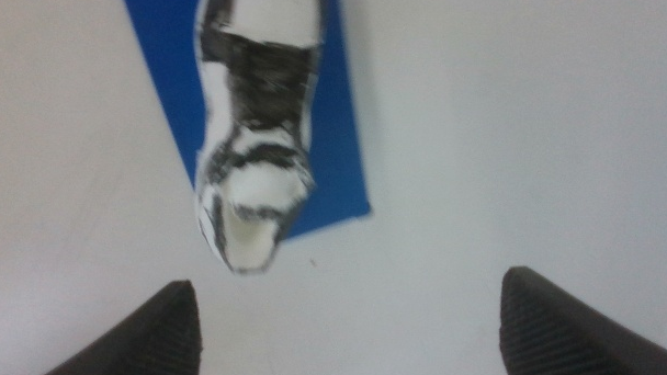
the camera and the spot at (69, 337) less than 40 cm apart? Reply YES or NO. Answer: YES
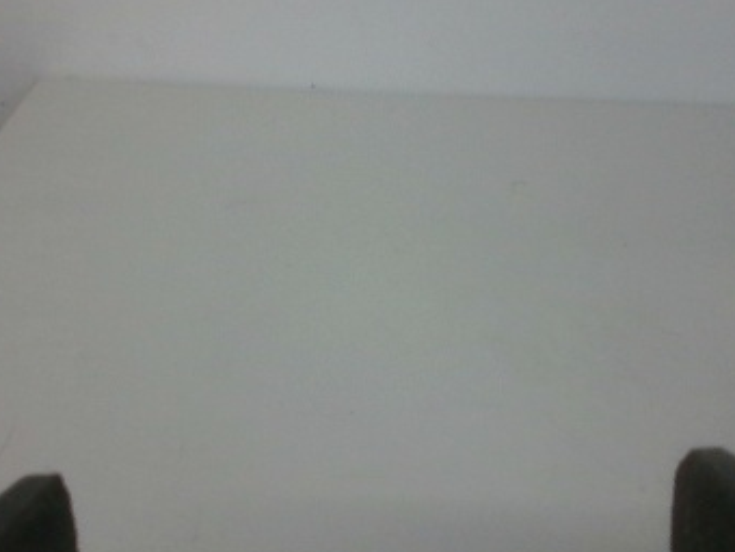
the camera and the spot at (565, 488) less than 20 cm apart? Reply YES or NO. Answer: NO
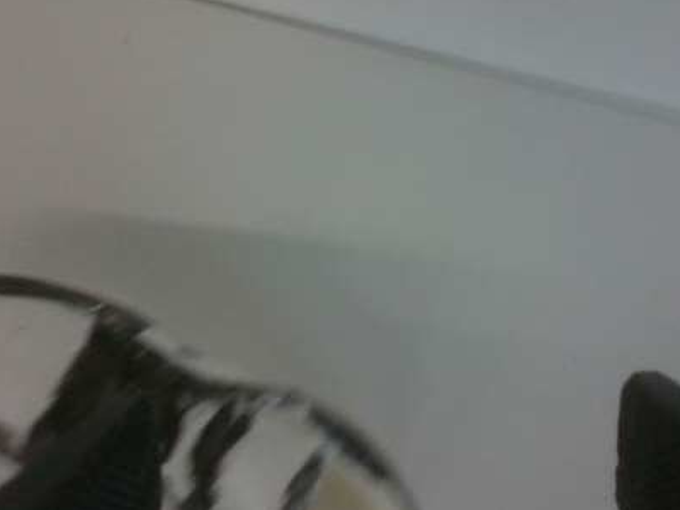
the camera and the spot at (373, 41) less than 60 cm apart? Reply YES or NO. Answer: YES
